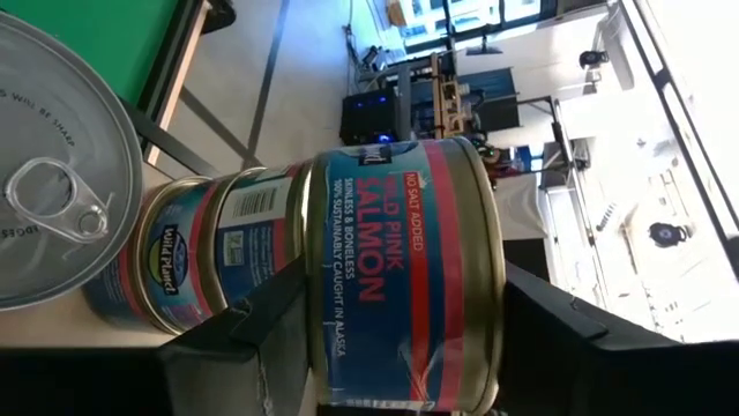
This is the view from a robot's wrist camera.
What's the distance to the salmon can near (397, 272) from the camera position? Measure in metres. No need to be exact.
0.09m.
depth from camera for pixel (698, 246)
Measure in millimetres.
3409mm.
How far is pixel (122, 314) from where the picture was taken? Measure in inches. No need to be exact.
7in.
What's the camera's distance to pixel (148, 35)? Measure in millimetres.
411mm.
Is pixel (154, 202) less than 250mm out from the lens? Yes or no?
Yes.
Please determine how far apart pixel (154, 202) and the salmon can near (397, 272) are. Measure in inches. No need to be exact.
6in.
